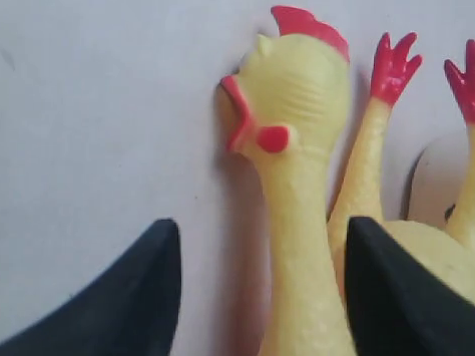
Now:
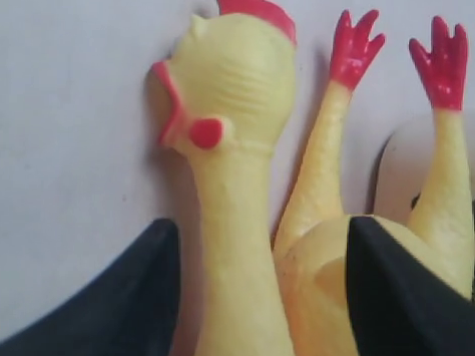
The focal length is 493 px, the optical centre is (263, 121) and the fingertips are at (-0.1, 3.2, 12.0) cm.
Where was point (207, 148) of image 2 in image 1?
[274, 152]
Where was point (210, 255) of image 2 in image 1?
[278, 246]
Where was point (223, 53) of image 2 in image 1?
[288, 68]
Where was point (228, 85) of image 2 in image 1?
[293, 97]
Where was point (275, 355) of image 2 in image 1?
[337, 337]
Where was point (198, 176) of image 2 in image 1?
[265, 177]
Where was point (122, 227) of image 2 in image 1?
[194, 222]
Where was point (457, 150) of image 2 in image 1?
out of view
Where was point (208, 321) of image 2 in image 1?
[276, 305]
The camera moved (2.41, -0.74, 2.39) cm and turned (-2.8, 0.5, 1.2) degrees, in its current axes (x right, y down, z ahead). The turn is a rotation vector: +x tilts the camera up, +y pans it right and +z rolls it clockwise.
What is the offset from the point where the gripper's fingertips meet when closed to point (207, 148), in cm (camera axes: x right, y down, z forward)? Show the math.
Same point in image 1: (274, 152)
Lens distortion: small
Corrected for the turn = (274, 152) rotated by (2.8, -0.5, -1.2) degrees = (270, 128)
Shift in x = 270 - 207 = 63 px
Pixels from centre = 270 - 263 = 7 px
Depth = (focal length × move right - pixels from centre × move ahead) / shift = (493 × 2.41 - 7 × 2.39) / 63 = (1188.13 - 16.73) / 63 = 1171.4 / 63 = 18.6 cm
Right of the camera = (x - centre x) × depth / focal length = (207 - 263) × 18.6 / 493 = -2.1 cm
Down from the camera = (y - centre y) × depth / focal length = (148 - 121) × 18.6 / 493 = 1.0 cm
Offset = (right, down, depth) - fingertips = (-2.1, 1.0, 18.6) - (-0.1, 3.2, 12.0) = (-2.0, -2.2, 6.6) cm
Is that point where the fingertips would close? no
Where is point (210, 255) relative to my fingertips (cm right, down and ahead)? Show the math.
Same point in image 1: (278, 246)
Lens distortion: small
Corrected for the turn = (278, 246) rotated by (2.8, -0.5, -1.2) degrees = (276, 220)
Shift in x = 276 - 210 = 66 px
Pixels from centre = 276 - 263 = 13 px
Depth = (focal length × move right - pixels from centre × move ahead) / shift = (493 × 2.41 - 13 × 2.39) / 66 = (1188.13 - 31.07) / 66 = 1157.06 / 66 = 17.5 cm
Right of the camera = (x - centre x) × depth / focal length = (210 - 263) × 17.5 / 493 = -1.9 cm
Down from the camera = (y - centre y) × depth / focal length = (255 - 121) × 17.5 / 493 = 4.8 cm
Offset = (right, down, depth) - fingertips = (-1.9, 4.8, 17.5) - (-0.1, 3.2, 12.0) = (-1.8, 1.6, 5.5) cm
Is that point where the fingertips would close? no
